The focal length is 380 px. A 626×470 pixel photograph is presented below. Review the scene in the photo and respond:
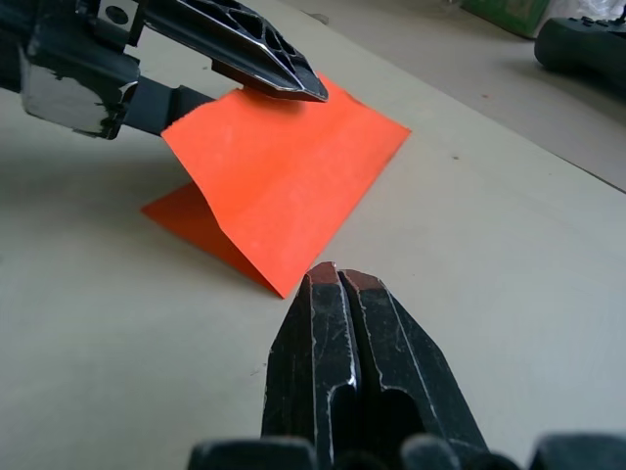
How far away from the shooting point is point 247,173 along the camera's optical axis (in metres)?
0.147

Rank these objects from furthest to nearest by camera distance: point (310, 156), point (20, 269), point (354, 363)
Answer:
point (310, 156), point (20, 269), point (354, 363)

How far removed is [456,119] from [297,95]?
0.134m

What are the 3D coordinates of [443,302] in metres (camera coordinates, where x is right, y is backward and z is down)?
(0.048, -0.143, 0.026)

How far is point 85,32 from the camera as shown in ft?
0.370

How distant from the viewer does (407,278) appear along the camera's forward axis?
148mm

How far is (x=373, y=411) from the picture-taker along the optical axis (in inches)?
2.40

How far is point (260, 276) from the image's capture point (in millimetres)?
142

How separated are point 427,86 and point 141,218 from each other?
0.217m

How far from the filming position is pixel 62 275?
0.433 feet

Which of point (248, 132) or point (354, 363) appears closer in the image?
point (354, 363)

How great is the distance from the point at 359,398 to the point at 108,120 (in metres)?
0.125

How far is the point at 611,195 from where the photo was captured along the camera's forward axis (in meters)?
0.206

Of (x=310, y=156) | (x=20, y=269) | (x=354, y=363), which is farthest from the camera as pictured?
(x=310, y=156)

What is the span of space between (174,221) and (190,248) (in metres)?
0.015

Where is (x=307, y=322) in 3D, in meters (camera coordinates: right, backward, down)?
(-0.001, -0.070, 0.016)

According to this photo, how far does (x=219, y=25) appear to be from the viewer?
0.129 m

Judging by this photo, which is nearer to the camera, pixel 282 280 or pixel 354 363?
pixel 354 363

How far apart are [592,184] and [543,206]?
0.044m

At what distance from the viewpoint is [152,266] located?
0.140 m

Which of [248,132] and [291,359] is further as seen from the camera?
[248,132]

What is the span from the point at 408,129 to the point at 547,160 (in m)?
0.085

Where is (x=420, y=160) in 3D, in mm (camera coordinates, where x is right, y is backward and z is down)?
(57, -207, -39)
